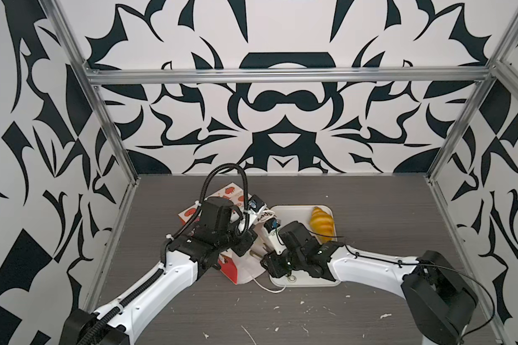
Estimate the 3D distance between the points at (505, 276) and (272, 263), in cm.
67.2
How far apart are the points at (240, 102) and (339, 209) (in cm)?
49.8
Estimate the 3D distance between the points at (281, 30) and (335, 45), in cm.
15.9
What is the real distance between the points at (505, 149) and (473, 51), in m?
0.296
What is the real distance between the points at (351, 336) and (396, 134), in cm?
71.7
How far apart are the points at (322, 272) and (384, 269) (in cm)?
15.1
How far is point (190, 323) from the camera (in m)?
0.871
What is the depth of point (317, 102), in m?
1.049
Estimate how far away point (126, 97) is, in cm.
103.5
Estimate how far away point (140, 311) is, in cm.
47.0
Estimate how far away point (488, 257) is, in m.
0.963
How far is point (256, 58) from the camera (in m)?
0.934
